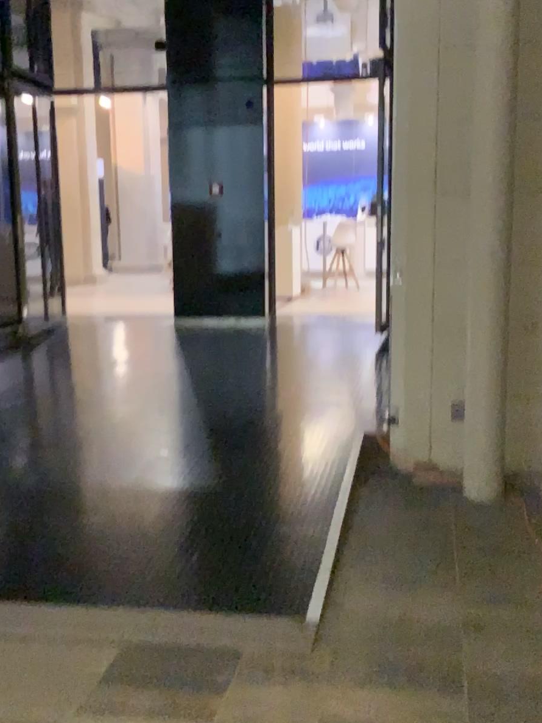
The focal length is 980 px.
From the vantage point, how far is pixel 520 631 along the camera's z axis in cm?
364

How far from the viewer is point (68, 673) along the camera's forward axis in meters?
3.20

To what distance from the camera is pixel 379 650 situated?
11.4ft

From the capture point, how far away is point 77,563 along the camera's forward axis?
13.3ft

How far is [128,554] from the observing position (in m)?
4.10

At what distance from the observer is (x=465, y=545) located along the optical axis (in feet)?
14.8

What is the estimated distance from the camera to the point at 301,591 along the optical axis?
372cm

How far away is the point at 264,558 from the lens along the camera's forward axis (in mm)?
4003

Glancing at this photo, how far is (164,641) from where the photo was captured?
345cm
